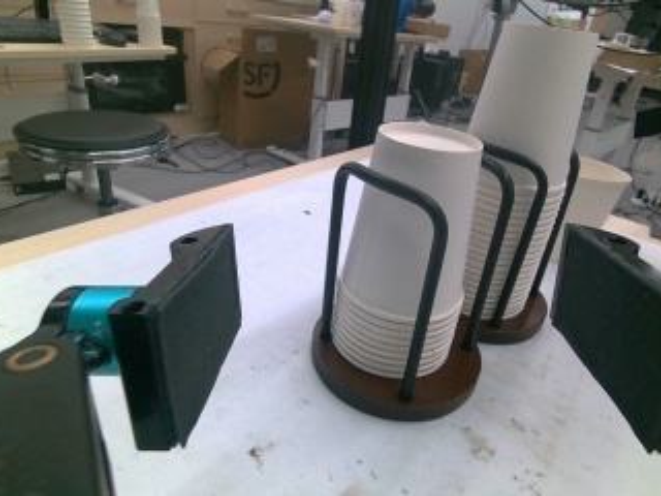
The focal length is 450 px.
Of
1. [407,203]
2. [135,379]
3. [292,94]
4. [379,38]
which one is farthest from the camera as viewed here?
[292,94]

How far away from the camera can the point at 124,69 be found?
2.49 meters

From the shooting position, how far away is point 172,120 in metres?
2.70

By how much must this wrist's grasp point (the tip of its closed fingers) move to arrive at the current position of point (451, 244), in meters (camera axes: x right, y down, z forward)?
(0.045, -0.009, 0.111)

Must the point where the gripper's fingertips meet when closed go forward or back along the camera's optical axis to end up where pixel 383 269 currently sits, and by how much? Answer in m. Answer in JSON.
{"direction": "forward", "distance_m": 0.116}

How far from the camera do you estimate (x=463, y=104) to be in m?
3.96

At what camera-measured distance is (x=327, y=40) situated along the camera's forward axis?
2.14 meters

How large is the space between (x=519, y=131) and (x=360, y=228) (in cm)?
11.3

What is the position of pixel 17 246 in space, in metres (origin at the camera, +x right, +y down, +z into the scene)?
(-0.246, -0.001, 0.367)

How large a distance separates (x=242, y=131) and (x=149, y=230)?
2.34 m

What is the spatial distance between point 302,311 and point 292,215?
15.8 centimetres

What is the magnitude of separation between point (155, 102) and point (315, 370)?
2735mm

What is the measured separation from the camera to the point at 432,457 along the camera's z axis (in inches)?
8.88

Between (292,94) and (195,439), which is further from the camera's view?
(292,94)

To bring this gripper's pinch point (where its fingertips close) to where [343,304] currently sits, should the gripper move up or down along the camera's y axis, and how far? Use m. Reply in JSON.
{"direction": "down", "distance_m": 0.024}

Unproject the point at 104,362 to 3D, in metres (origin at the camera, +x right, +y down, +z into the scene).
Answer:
(-0.039, 0.020, 0.080)

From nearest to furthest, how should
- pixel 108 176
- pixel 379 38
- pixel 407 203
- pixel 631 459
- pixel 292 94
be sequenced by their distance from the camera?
pixel 407 203, pixel 631 459, pixel 108 176, pixel 379 38, pixel 292 94

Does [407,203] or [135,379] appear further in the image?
[407,203]

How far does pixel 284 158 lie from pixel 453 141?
7.748ft

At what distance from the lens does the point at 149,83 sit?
8.499 feet

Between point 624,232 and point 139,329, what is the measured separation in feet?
1.96

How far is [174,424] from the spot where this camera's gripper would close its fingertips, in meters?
0.06

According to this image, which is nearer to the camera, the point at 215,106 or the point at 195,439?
the point at 195,439

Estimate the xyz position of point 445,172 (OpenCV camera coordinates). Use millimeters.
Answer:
(53, -35, 206)

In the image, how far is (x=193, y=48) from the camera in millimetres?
2607

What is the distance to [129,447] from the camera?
219 millimetres

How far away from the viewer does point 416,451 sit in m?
0.23
